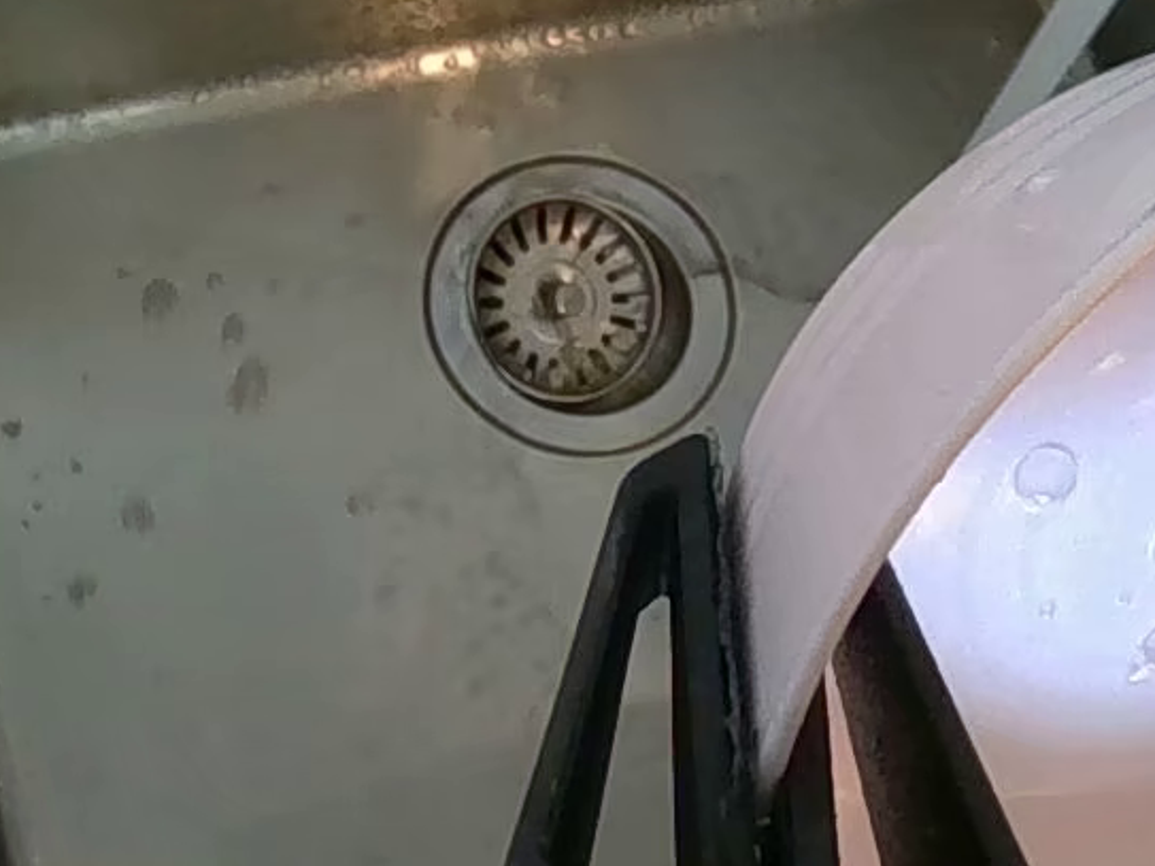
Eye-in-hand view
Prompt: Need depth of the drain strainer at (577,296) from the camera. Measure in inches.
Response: 20.4

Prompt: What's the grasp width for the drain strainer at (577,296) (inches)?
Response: 4.4

